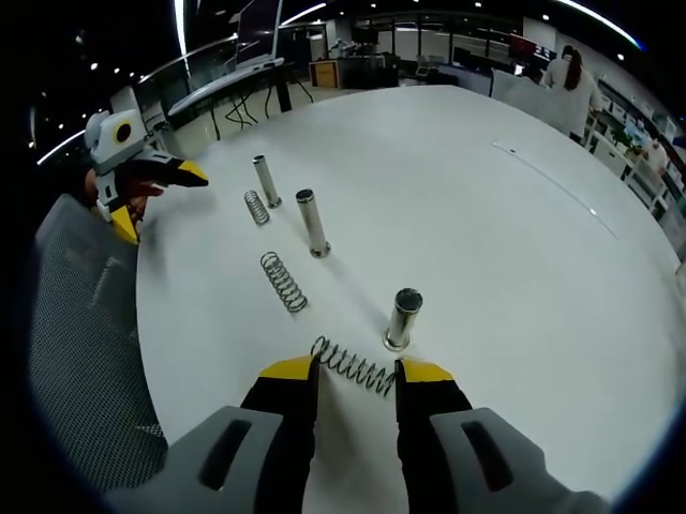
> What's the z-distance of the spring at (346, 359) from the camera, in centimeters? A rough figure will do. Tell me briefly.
Looking through the camera, the spring at (346, 359) is about 13 centimeters away.
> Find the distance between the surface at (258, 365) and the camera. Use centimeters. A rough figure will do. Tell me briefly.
Along the camera's viewing axis, the surface at (258, 365) is 13 centimeters out.
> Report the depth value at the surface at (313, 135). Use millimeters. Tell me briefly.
In camera coordinates, the surface at (313, 135) has a depth of 344 millimeters.
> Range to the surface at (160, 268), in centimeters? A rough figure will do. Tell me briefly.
From where the picture was taken, the surface at (160, 268) is about 19 centimeters away.
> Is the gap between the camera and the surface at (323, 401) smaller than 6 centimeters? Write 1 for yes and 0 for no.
0
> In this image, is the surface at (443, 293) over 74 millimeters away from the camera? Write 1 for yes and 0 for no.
1
